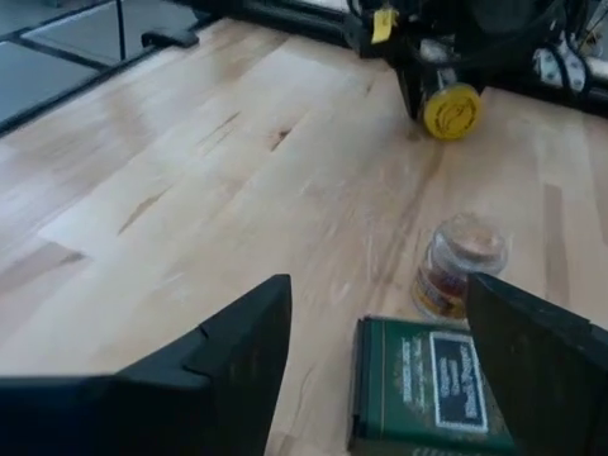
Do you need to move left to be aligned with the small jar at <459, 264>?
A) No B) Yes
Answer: A
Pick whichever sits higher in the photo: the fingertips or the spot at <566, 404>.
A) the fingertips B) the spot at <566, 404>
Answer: A
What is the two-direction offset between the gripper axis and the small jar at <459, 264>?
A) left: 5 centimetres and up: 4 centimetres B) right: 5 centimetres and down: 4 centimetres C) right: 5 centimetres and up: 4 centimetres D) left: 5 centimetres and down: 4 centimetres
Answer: B
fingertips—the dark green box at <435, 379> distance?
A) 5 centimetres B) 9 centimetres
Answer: B
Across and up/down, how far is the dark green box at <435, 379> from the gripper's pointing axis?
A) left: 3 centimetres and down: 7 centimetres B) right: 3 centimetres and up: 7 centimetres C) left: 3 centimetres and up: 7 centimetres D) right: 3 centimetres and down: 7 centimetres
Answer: D
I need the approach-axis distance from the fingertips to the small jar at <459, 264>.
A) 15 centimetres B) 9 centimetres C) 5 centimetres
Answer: B
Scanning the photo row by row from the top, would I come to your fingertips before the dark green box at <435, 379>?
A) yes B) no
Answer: A
